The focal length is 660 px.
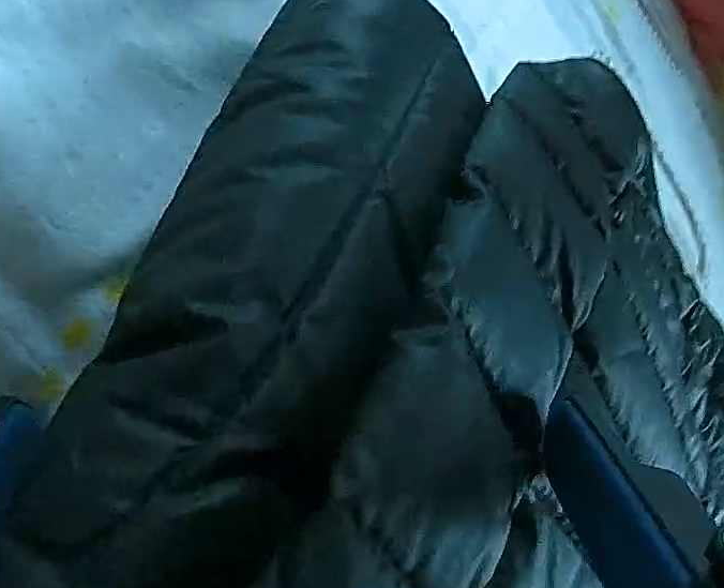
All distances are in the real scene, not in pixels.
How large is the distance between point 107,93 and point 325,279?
0.06 metres

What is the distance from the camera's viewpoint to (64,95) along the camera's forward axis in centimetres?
11.1

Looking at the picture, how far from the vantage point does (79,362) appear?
0.345 ft

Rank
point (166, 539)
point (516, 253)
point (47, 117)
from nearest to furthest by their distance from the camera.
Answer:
point (166, 539)
point (47, 117)
point (516, 253)

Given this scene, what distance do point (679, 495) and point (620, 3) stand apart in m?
0.70

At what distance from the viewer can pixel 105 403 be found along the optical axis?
0.09 metres

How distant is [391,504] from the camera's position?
9.1 centimetres

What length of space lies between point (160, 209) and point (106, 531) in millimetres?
67

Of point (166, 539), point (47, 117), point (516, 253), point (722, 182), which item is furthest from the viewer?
point (722, 182)

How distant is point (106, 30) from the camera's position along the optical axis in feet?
0.40

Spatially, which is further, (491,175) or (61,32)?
(491,175)

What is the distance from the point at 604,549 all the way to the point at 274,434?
53mm

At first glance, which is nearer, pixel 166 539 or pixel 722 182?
pixel 166 539

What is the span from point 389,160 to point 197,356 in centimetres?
5.2

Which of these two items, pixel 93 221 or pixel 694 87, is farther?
pixel 694 87

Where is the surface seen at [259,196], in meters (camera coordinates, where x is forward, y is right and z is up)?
(0.103, -0.016, 0.015)

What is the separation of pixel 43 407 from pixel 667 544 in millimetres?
96

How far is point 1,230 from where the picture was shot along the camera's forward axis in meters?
0.10

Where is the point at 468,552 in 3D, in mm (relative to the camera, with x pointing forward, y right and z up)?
(98, 17, -41)

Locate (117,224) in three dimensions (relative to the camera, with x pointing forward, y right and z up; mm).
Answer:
(116, -45, 12)

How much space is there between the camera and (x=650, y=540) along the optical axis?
78mm

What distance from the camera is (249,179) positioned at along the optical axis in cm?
10.4

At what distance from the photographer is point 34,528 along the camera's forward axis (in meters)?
0.08
